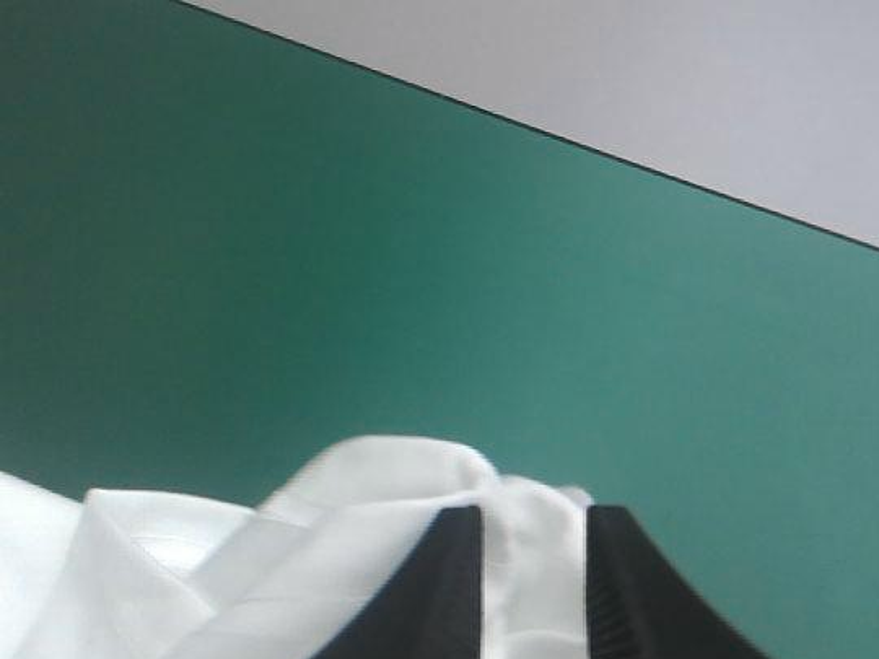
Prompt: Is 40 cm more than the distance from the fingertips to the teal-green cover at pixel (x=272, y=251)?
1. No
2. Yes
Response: 2.

